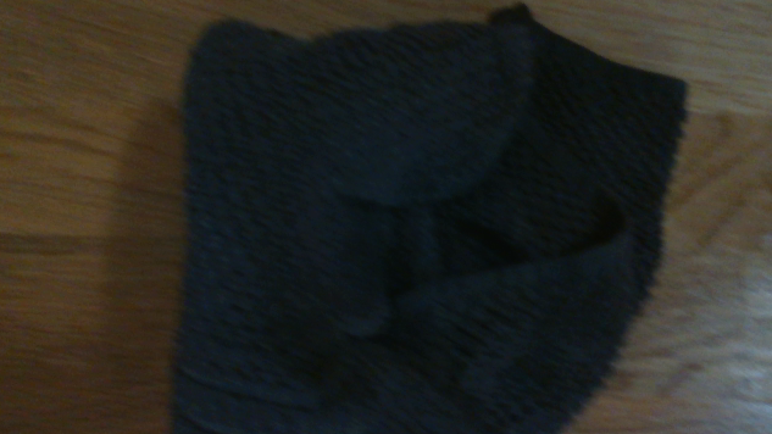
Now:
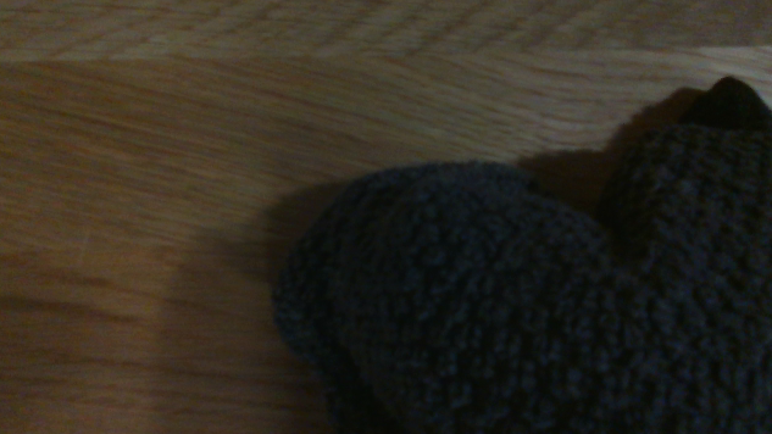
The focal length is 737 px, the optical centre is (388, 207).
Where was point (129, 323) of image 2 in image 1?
[105, 156]
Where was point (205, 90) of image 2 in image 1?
[163, 7]
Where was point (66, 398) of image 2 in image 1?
[63, 199]
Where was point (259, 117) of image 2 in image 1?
[196, 26]
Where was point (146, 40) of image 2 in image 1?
out of view
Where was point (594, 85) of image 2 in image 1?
[430, 11]
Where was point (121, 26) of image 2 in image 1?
out of view
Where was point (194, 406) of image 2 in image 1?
[142, 211]
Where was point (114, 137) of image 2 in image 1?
[103, 36]
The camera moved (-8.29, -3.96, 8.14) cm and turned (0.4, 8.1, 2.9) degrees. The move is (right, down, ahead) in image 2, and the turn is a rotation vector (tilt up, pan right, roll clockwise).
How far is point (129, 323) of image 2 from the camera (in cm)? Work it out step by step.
Same point in image 1: (105, 156)
Lens distortion: small
With the camera's turn undone = (105, 156) rotated by (-0.4, -8.1, -2.9) degrees = (-24, 176)
Parallax in x = -24 − 129 = -153 px
Pixels from centre = -24 − 388 = -412 px
Depth = (focal length × move right − pixels from centre × move ahead) ÷ parallax = (737 × (-8.29) − (-412) × 8.14) ÷ (-153) = (-6109.73 − (-3353.68)) ÷ (-153) = -2756.05 ÷ (-153) = 18.0 cm
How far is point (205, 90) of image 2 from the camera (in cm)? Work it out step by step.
Same point in image 1: (163, 7)
Lens distortion: small
With the camera's turn undone = (163, 7) rotated by (-0.4, -8.1, -2.9) degrees = (33, 16)
Parallax in x = 33 − 205 = -172 px
Pixels from centre = 33 − 388 = -355 px
Depth = (focal length × move right − pixels from centre × move ahead) ÷ parallax = (737 × (-8.29) − (-355) × 8.14) ÷ (-172) = (-6109.73 − (-2889.7)) ÷ (-172) = -3220.03 ÷ (-172) = 18.7 cm
